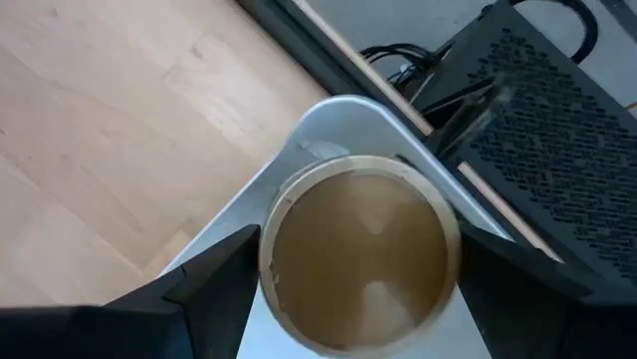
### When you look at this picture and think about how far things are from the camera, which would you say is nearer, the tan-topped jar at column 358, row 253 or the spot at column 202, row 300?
spot at column 202, row 300

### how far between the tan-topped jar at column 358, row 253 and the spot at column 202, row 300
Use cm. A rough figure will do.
5

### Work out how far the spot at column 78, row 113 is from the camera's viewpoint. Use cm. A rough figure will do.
19

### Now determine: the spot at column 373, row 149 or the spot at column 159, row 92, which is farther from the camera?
spot at column 159, row 92

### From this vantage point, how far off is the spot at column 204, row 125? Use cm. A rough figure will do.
19

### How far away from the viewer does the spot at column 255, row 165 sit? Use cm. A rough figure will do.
20

